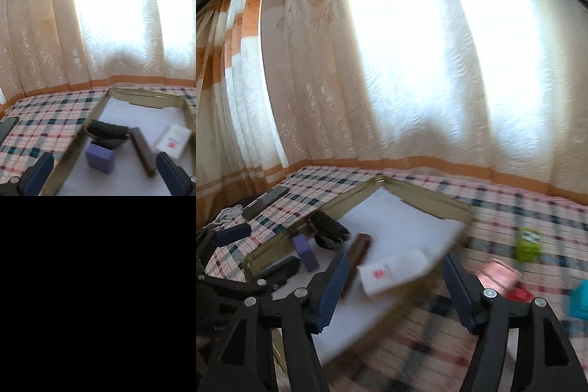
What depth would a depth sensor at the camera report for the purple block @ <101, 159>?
149 mm

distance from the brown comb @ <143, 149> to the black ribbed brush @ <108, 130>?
64 mm

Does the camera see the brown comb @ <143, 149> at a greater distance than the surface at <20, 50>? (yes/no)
no

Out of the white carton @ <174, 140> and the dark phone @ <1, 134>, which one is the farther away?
the dark phone

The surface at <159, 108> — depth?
294 mm

